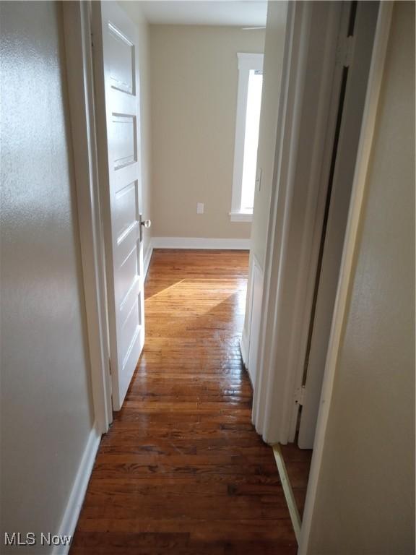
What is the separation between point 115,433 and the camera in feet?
6.20

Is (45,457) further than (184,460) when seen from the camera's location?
No

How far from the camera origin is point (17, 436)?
0.98 metres

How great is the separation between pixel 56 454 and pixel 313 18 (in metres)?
1.69

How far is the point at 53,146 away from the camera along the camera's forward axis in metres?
1.21

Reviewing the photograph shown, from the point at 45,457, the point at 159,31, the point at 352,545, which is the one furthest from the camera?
the point at 159,31

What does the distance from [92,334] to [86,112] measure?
90 centimetres

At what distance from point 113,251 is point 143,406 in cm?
90

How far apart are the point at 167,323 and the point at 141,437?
1193mm

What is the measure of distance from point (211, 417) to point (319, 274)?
0.99 metres

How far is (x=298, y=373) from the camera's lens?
172 cm

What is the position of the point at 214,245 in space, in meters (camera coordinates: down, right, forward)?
(-0.41, 0.09, 4.88)

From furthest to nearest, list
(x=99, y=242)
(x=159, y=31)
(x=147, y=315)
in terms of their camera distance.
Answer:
(x=159, y=31) > (x=147, y=315) > (x=99, y=242)

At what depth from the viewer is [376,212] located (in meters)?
0.84

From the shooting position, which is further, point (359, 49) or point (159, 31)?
point (159, 31)

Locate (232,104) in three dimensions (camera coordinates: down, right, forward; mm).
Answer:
(-1966, 283, 4316)

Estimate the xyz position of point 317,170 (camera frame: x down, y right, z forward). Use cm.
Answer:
(-40, 41, 142)

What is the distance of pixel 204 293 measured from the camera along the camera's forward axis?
357 centimetres

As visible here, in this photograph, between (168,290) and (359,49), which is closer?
(359,49)

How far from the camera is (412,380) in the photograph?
70 cm

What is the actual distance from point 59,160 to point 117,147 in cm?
53

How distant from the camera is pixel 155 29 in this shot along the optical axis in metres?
4.02

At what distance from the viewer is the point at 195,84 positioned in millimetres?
4234
